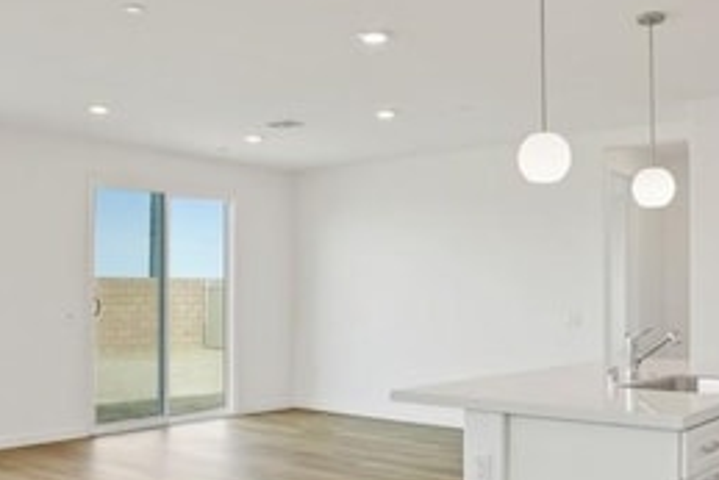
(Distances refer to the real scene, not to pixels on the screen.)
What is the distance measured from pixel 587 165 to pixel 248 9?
4.14 metres

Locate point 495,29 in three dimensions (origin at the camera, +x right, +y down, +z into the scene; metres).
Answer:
(0.72, -1.10, 4.42)

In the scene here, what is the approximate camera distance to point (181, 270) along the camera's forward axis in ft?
27.4

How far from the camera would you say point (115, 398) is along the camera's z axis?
773 cm

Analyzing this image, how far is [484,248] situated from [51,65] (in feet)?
14.4

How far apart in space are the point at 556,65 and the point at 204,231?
4649 millimetres

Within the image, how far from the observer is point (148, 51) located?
4800 mm

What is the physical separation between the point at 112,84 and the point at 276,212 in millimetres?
3946

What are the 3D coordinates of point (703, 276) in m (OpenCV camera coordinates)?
(2.47, 0.28, 5.87)

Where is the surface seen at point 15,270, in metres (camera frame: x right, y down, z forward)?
(-2.98, 0.28, 6.98)

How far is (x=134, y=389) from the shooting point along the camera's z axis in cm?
791

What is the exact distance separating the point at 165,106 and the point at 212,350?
3322 millimetres

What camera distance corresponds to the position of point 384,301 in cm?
869

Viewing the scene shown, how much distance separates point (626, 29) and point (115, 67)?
3014 mm

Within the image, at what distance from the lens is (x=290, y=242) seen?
375 inches

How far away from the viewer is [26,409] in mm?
6963

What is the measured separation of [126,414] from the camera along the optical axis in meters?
7.83

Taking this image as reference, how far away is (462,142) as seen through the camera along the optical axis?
7809mm
